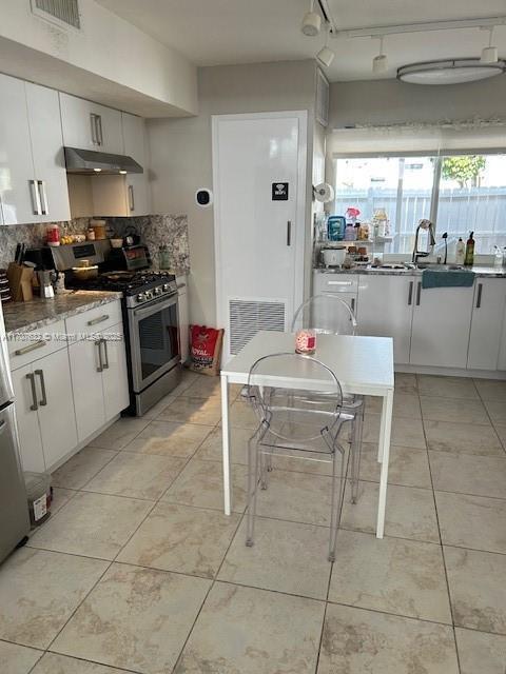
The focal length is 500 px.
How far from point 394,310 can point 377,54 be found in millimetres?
1919

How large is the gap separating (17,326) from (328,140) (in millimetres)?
3284

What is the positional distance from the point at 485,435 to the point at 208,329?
2344mm

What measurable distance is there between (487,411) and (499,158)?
2.24 m

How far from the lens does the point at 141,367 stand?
3502 millimetres

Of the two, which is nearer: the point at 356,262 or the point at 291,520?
the point at 291,520

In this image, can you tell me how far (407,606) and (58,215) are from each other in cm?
279

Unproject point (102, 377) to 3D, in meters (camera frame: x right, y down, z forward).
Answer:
(-0.95, 0.26, 3.18)

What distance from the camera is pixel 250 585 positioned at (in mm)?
1998

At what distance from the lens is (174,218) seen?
432cm

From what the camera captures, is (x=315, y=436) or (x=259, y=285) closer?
(x=315, y=436)

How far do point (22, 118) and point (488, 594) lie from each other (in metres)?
3.20

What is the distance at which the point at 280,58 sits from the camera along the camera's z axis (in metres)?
3.66

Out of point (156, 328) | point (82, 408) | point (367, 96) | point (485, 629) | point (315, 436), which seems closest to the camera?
point (485, 629)

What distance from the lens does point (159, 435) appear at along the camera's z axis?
10.8 feet

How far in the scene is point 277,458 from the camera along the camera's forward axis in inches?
116

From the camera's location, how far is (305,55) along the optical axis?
11.8ft

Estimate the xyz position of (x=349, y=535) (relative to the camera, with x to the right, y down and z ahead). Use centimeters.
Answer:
(44, 91, 229)

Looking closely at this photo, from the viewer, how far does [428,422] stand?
343 cm

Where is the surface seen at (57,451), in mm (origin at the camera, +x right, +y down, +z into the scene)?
(-1084, 634, 2773)

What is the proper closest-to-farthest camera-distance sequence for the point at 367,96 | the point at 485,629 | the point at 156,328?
the point at 485,629, the point at 156,328, the point at 367,96

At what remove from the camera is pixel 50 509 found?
249 cm

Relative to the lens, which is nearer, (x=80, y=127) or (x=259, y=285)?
(x=80, y=127)
